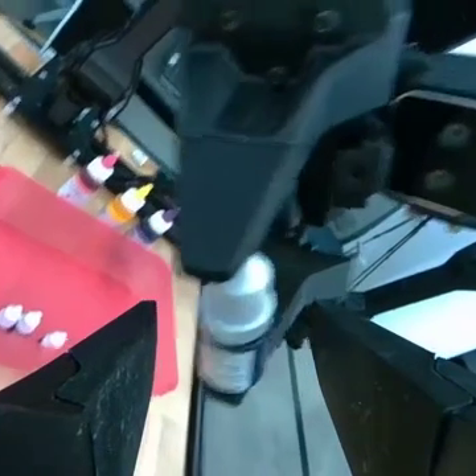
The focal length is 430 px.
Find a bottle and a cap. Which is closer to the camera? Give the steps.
Bottle: pixel (238, 302), depth: about 9.7 cm
Cap: pixel (99, 167), depth: about 52.2 cm
Comparison: 9.7 < 52.2
Closer to the camera: bottle
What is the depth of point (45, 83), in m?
0.64
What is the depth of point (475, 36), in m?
0.17
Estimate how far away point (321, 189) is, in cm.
16.5
